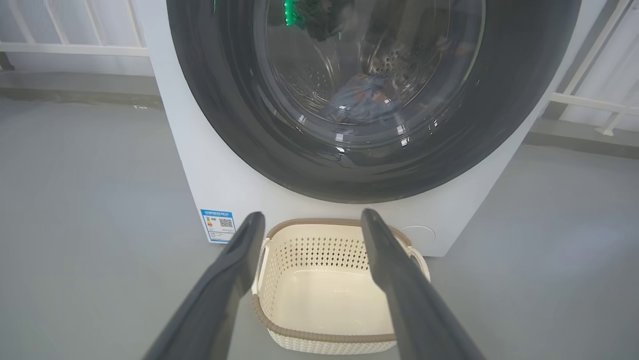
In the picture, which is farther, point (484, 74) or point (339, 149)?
point (339, 149)

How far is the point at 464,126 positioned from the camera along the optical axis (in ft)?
1.12

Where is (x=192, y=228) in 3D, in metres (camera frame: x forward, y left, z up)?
(0.617, 0.319, -0.136)

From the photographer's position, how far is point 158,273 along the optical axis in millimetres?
516

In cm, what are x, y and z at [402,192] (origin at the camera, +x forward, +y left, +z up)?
(40.4, -14.0, -2.8)

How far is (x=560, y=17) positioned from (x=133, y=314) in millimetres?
776

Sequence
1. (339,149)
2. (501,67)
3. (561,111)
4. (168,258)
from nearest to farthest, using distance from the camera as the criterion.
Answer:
(501,67) < (339,149) < (168,258) < (561,111)

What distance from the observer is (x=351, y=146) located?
1.329ft

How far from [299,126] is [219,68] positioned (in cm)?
13.9

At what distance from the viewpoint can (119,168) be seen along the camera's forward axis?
0.77 meters

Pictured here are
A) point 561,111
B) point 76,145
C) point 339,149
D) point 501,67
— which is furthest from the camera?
point 561,111

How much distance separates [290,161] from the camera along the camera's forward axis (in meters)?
0.39

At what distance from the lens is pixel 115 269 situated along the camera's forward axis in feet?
1.69

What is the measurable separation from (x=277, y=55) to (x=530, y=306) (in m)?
0.72

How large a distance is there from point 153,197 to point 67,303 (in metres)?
0.31

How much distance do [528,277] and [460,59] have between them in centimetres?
57.1

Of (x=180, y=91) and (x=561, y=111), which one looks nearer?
(x=180, y=91)

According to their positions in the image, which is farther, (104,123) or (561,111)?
(561,111)

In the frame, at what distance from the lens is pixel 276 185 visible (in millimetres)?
457

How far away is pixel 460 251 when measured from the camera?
62.4 centimetres

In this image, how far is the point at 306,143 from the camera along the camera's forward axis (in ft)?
1.26

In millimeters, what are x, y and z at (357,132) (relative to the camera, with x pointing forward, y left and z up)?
(426, -68, 74)

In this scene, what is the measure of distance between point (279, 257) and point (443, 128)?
38.6cm
